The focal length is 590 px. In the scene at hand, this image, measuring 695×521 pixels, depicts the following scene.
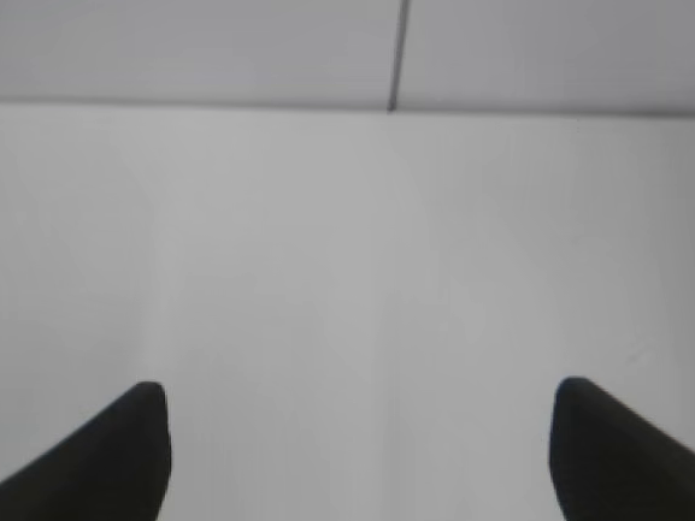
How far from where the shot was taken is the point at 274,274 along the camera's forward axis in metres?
0.391

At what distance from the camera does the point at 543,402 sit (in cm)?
35.5

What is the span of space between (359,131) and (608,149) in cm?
19.3

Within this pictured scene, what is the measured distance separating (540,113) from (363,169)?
6.16 inches

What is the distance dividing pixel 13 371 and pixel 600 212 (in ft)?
1.302

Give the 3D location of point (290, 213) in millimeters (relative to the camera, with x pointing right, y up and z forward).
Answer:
(-40, 33, 416)

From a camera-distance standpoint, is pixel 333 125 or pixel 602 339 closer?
pixel 602 339

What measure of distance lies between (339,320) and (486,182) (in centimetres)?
15.8

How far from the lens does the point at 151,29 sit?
0.397 metres

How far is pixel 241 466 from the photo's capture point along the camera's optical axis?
12.95 inches

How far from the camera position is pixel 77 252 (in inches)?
15.47

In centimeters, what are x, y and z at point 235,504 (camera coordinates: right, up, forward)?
(-5.9, -12.9, 31.9)

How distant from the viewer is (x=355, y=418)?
345mm

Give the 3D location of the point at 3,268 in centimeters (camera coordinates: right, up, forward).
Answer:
(-22.0, -0.5, 38.3)

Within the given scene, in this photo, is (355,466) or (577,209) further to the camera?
(577,209)

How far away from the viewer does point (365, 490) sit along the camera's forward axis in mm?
325

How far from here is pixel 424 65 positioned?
0.428m

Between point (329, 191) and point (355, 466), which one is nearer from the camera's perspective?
point (355, 466)

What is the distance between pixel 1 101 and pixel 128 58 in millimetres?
116

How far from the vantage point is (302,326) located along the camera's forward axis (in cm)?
37.3

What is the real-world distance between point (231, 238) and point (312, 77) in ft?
0.447
